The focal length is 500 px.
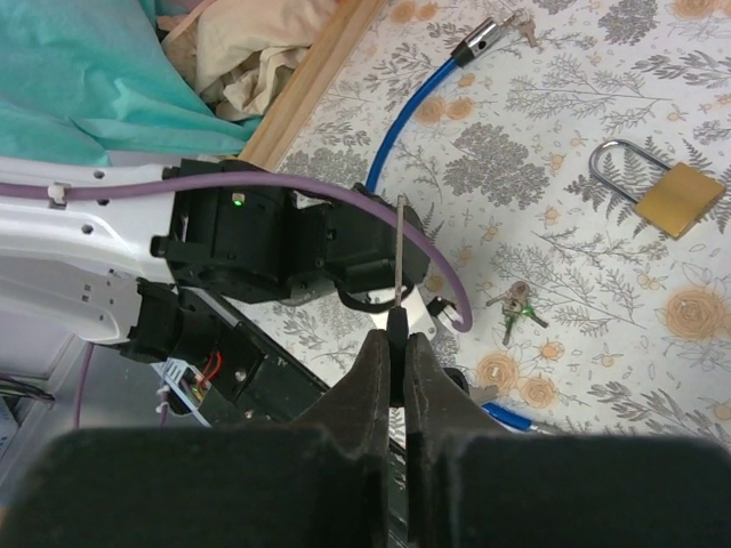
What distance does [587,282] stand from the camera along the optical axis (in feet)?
1.412

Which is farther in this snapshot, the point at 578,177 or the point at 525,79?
the point at 525,79

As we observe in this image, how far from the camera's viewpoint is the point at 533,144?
502 mm

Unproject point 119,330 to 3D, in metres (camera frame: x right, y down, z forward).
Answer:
(-0.246, 0.057, 0.513)

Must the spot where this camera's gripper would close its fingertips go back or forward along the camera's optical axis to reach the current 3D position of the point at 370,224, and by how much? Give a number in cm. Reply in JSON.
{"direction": "forward", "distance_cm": 18.1}

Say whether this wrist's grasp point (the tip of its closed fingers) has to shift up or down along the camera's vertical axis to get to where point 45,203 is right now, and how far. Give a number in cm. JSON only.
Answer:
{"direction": "up", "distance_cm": 5.9}

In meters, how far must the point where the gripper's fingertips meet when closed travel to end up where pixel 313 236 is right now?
0.207

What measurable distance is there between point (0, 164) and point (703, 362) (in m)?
0.489

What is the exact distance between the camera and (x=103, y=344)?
0.534 metres

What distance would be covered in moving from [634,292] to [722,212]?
0.097 m

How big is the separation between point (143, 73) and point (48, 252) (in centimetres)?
39.3

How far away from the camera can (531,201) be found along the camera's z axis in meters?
0.485

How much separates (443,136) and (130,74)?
0.377 metres

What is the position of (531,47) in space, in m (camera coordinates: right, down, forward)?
(0.187, -0.255, 0.542)

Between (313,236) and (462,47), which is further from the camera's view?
(462,47)

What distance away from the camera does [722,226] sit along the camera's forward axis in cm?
38.5

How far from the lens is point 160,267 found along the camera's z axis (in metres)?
0.303

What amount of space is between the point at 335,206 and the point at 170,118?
1.304ft

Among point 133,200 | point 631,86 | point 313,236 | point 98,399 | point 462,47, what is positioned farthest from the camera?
point 98,399

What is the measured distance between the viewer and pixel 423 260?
33.8 cm

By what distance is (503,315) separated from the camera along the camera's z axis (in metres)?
0.463

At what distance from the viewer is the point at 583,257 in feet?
1.440

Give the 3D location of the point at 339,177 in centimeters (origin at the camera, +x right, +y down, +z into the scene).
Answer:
(-3.1, -12.3, 63.8)

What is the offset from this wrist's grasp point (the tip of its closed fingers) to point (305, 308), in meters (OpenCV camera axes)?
(-0.081, 0.022, 0.450)

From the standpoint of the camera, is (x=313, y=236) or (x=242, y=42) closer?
(x=313, y=236)

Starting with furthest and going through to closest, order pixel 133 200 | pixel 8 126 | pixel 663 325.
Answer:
pixel 8 126 → pixel 663 325 → pixel 133 200

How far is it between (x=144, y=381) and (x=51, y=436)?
21.7 centimetres
